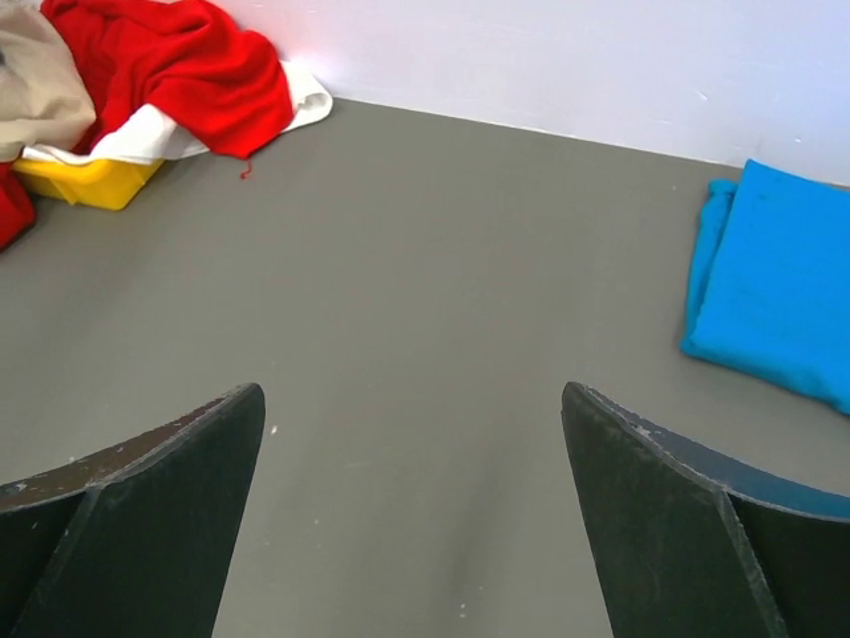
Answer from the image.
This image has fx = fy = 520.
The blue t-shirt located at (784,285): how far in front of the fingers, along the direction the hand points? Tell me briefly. About 19 cm along the axis.
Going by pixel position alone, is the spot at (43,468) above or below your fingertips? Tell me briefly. The spot at (43,468) appears below the fingertips in the photo.
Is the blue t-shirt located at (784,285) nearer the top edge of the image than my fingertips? Yes.
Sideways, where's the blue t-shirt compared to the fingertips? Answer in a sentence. My estimate is 28 cm right.
